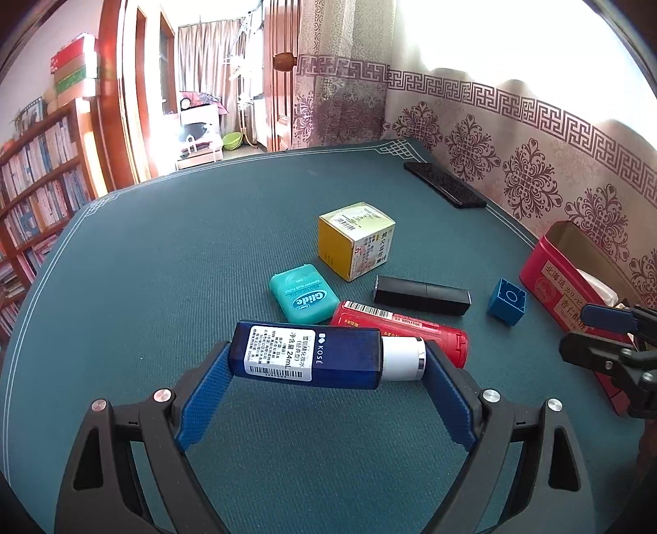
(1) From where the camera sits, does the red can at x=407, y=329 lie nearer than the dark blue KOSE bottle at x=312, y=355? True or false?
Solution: False
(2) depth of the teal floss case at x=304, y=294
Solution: 18.2 cm
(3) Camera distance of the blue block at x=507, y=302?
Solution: 17.2 cm
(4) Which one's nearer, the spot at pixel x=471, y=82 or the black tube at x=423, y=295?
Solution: The black tube at x=423, y=295
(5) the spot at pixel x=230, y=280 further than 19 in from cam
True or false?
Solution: False
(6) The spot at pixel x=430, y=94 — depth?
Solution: 42.5 cm
